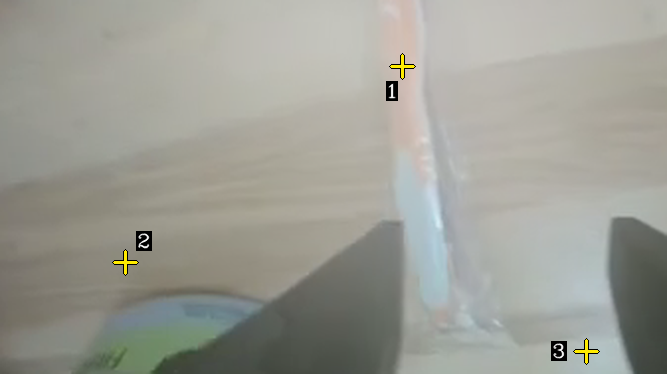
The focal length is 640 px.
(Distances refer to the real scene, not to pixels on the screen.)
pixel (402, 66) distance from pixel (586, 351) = 12.2 cm.
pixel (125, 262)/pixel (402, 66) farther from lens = Pixel (125, 262).
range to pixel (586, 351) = 21.3 cm.
